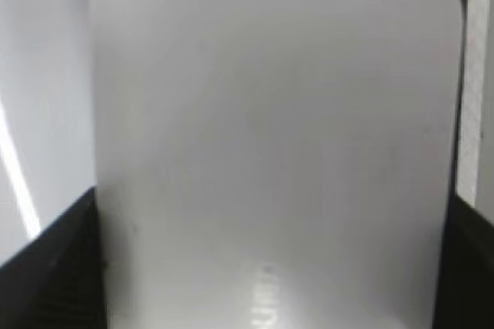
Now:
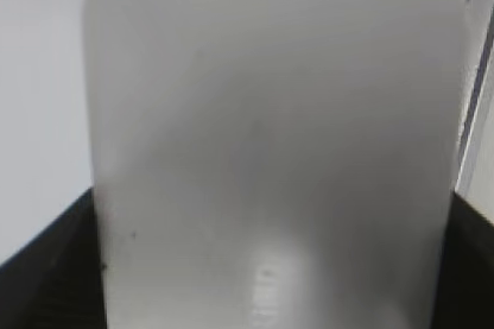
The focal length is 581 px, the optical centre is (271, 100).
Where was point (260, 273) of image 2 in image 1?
moved
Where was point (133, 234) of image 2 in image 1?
moved
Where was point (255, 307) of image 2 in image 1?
moved
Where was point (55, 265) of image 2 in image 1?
on the gripper
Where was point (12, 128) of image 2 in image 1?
out of view
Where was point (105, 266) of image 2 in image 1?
on the gripper
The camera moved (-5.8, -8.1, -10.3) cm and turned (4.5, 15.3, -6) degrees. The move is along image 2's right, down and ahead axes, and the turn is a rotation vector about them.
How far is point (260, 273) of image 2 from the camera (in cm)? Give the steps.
Same point in image 1: it moved, so can't triangulate
Estimated depth ≈ 10.6 cm
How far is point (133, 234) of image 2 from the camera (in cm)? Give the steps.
Same point in image 1: it moved, so can't triangulate
Estimated depth ≈ 10.5 cm
